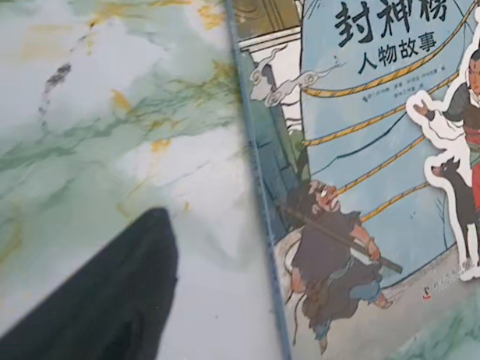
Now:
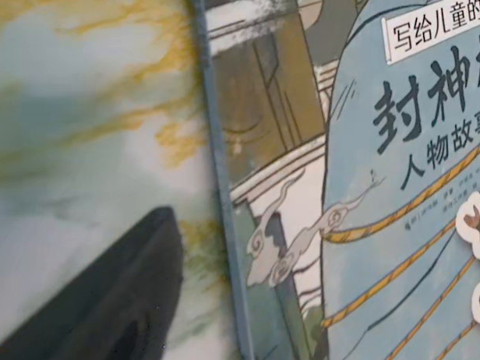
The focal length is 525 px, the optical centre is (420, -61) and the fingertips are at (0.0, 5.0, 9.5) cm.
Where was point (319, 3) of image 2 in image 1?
out of view
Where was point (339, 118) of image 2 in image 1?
[309, 18]
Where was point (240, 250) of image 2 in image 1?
[245, 77]
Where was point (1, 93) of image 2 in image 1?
out of view
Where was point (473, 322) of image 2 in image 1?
[426, 182]
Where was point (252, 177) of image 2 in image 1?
[252, 38]
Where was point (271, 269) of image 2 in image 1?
[266, 96]
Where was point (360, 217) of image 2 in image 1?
[327, 84]
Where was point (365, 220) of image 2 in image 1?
[331, 86]
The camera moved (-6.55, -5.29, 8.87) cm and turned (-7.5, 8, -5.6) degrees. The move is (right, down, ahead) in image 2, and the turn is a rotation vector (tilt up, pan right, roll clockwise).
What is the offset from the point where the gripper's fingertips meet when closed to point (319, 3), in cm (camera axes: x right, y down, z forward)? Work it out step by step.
In image 1: out of view, so can't triangulate
Depth ≈ 15.0 cm
Right of the camera = (x - centre x) · depth / focal length = (319 - 420) · 15.0 / 525 = -2.9 cm
Down from the camera = (y - centre y) · depth / focal length = (3 - (-61)) · 15.0 / 525 = 1.8 cm
From the fingertips = (right, down, depth) - fingertips = (-2.9, 1.8, 15.0) - (0.0, 5.0, 9.5) = (-2.9, -3.2, 5.5) cm
If I closed now, would that point be between the fingertips? no
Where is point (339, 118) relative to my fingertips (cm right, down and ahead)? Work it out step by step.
In image 1: (309, 18)
Lens distortion: small
With the camera's turn undone = (309, 18) rotated by (7.5, -8, 5.6) degrees = (227, -65)
Parallax in y = -65 - 118 = -183 px
Pixels from centre = -65 - (-61) = -4 px
Depth = (focal length · move down - pixels from centre · move ahead) / parallax = (525 · (-5.29) - (-4) · 8.87) / (-183) = (-2777.25 - (-35.48)) / (-183) = -2741.77 / (-183) = 15.0 cm
Right of the camera ≈ -2.3 cm
Down from the camera ≈ 4.8 cm
From the fingertips = (right, down, depth) - fingertips = (-2.3, 4.8, 15.0) - (0.0, 5.0, 9.5) = (-2.3, -0.2, 5.5) cm
If I closed now, would that point be between the fingertips? no
